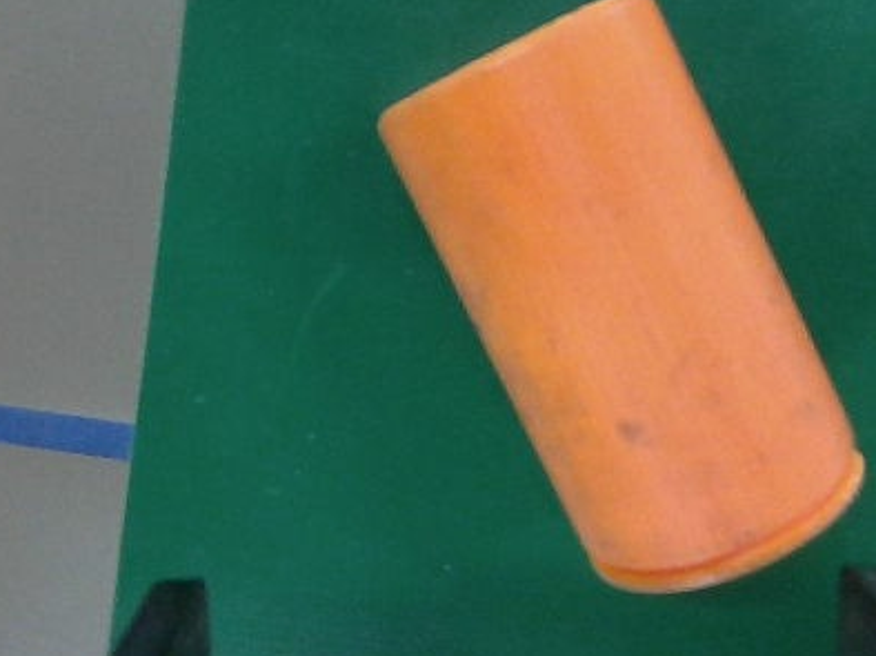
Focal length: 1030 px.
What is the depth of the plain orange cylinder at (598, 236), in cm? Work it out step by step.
Physical size ~ 8.6 cm
Edge pixels: (505, 44), (760, 566)
Size in pixels = sqrt((760 - 505)**2 + (566 - 44)**2) = 581 px
Depth = focal length * physical size / size in pixels = 1030 * 8.6 / 581 = 15.2 cm
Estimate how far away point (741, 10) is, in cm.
17.1
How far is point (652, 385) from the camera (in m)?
0.152
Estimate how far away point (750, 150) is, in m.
0.174
